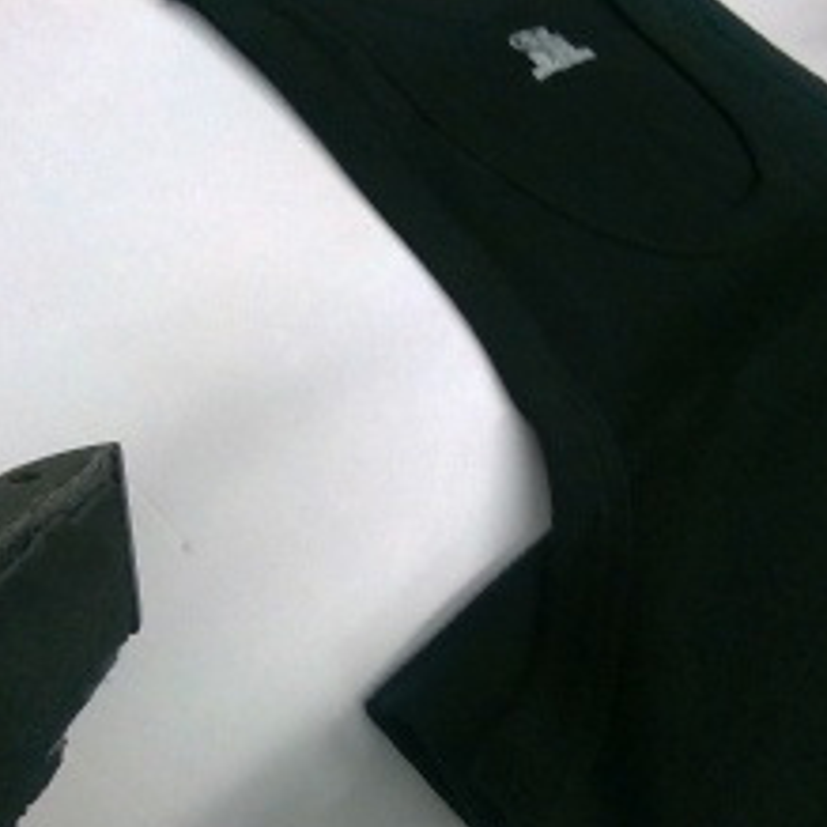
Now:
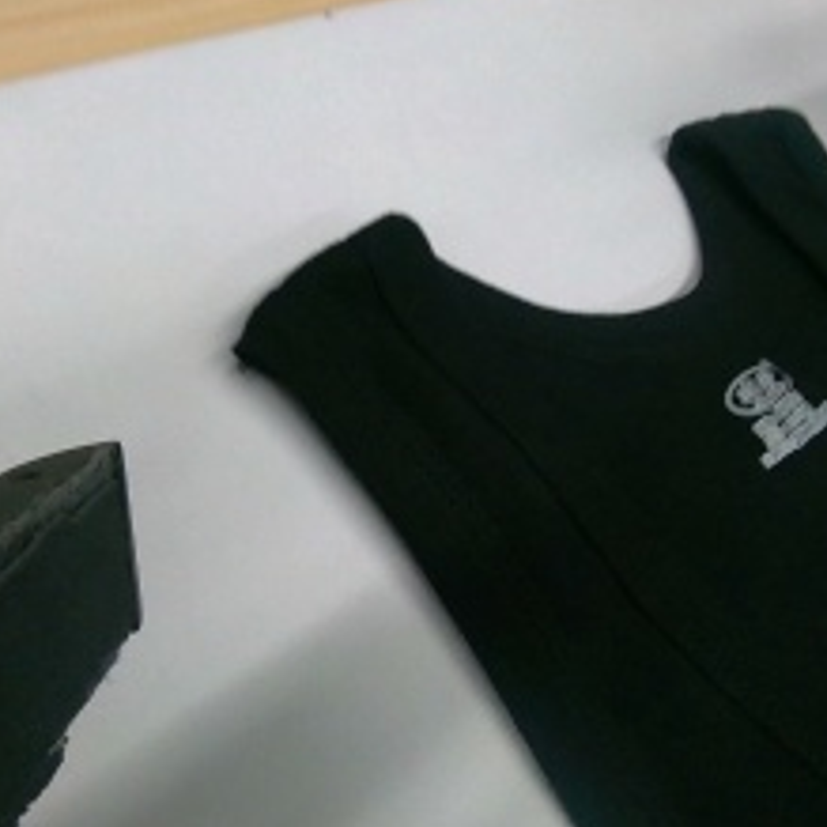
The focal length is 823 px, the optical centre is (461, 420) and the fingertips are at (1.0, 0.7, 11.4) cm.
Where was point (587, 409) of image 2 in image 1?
[409, 36]
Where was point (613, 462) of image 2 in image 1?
[426, 63]
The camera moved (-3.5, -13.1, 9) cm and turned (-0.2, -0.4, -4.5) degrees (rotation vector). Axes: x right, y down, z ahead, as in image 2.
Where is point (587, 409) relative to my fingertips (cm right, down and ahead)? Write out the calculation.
In image 1: (409, 36)
Lens distortion: small
With the camera's turn undone = (409, 36) rotated by (0.2, 0.4, 4.5) degrees = (445, 30)
Disparity in y = 30 - 409 = -379 px
Pixels from centre = 30 - 420 = -390 px
Depth = (focal length * move down - pixels from centre * move ahead) / disparity = (823 * (-13.1) - (-390) * 9) / (-379) = (-10781.3 - (-3510)) / (-379) = -7271.3 / (-379) = 19.2 cm
Right of the camera = (x - centre x) * depth / focal length = (587 - 461) * 19.2 / 823 = 2.9 cm
Down from the camera = (y - centre y) * depth / focal length = (409 - 420) * 19.2 / 823 = -0.3 cm
Offset = (right, down, depth) - fingertips = (2.9, -0.3, 19.2) - (1.0, 0.7, 11.4) = (1.9, -1.0, 7.8) cm
Between the fingers? no
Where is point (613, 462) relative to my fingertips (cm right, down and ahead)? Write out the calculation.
In image 1: (426, 63)
Lens distortion: small
With the camera's turn undone = (426, 63) rotated by (0.2, 0.4, 4.5) degrees = (460, 58)
Disparity in y = 58 - 462 = -404 px
Pixels from centre = 58 - 420 = -362 px
Depth = (focal length * move down - pixels from centre * move ahead) / disparity = (823 * (-13.1) - (-362) * 9) / (-404) = (-10781.3 - (-3258)) / (-404) = -7523.3 / (-404) = 18.6 cm
Right of the camera = (x - centre x) * depth / focal length = (613 - 461) * 18.6 / 823 = 3.4 cm
Down from the camera = (y - centre y) * depth / focal length = (462 - 420) * 18.6 / 823 = 0.9 cm
Offset = (right, down, depth) - fingertips = (3.4, 0.9, 18.6) - (1.0, 0.7, 11.4) = (2.4, 0.2, 7.2) cm
Between the fingers? no
